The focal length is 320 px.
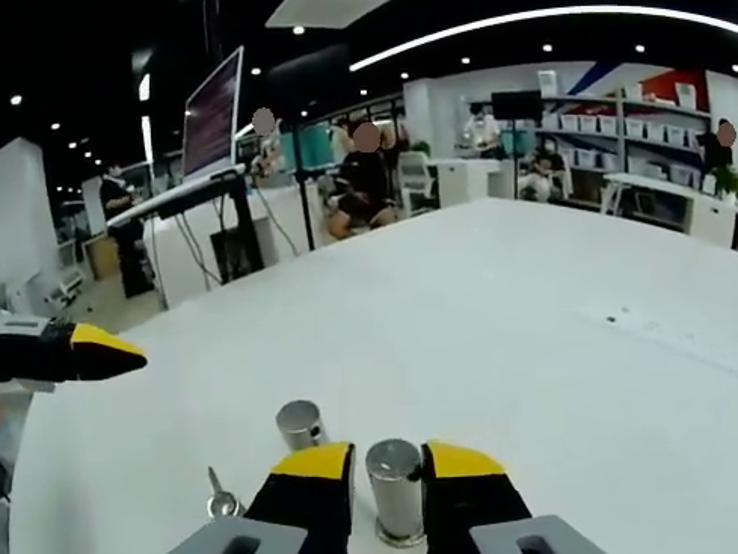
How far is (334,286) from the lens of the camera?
416 mm

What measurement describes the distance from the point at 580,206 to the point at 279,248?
13.580 ft

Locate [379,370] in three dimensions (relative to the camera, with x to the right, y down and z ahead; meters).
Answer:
(0.008, 0.073, 0.244)

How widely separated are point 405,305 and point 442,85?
6274 millimetres

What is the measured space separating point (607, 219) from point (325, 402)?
0.789m

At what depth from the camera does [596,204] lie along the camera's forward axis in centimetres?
380.2

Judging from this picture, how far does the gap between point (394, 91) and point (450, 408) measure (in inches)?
263.82

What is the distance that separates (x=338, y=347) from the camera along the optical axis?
0.281 meters

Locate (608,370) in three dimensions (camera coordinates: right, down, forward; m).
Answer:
(0.190, 0.070, 0.192)

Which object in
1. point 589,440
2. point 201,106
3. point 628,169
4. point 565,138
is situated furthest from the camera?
point 565,138

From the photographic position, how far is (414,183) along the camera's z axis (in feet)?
12.114

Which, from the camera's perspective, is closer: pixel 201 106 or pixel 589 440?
pixel 589 440

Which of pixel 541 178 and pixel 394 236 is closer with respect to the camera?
pixel 394 236

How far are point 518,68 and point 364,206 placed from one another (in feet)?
14.711

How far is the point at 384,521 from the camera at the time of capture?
10.8cm

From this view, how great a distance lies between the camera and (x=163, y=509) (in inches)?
4.92

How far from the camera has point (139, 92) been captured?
116.51 inches

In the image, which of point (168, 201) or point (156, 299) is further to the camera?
point (156, 299)

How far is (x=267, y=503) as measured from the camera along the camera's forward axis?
60mm

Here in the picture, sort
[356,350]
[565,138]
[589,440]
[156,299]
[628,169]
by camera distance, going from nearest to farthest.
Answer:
[589,440] < [356,350] < [156,299] < [628,169] < [565,138]

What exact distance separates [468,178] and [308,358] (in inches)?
127.62

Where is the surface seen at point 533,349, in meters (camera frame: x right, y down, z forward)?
(0.138, 0.059, 0.238)

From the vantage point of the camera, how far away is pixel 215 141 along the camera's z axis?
53.3cm
